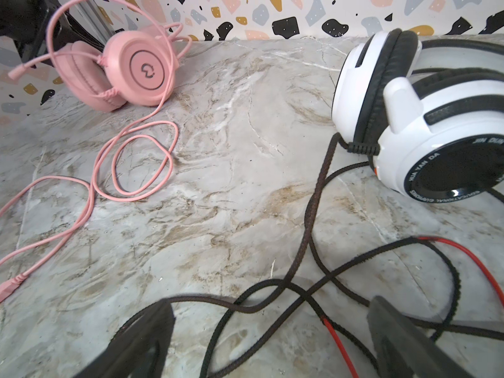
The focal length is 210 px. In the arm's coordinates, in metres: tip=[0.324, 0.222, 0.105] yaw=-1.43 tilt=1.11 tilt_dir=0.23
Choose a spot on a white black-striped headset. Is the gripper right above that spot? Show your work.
White black-striped headset: at (447, 131)
Spot straight below the gripper: (290, 328)
Error right in the picture ≈ 0.114 m
Error up in the picture ≈ 0.088 m
Picture right, in the arm's axes = (cos(yaw), sin(yaw)) = (cos(-1.43), sin(-1.43)) = (0.140, -0.990)
Picture up, in the arm's axes = (-sin(yaw), cos(yaw)) = (0.990, 0.140)
Move = error right * picture right + error up * picture up = 0.114 * (0.140, -0.990) + 0.088 * (0.990, 0.140) = (0.103, -0.101) m
Goal = tip + move = (0.324, 0.222) + (0.103, -0.101) = (0.427, 0.121) m
Length of the move = sqrt(0.103^2 + (-0.101)^2) = 0.144 m
Lined up (within 0.02 m)? 0.144 >= 0.02, so no
